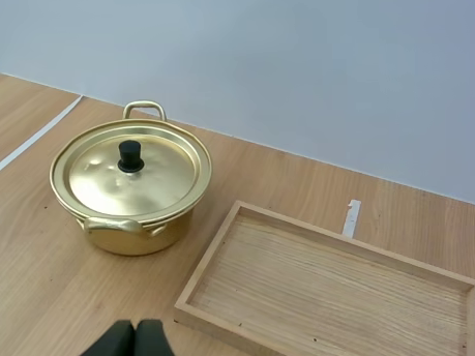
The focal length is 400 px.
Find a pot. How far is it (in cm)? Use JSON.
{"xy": [130, 178], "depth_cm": 40.8}
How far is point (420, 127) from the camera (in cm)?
46.4
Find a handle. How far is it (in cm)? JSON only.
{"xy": [144, 104], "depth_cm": 47.9}
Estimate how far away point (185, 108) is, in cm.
59.0
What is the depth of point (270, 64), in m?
0.49
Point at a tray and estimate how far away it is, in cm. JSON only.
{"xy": [377, 324], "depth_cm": 37.5}
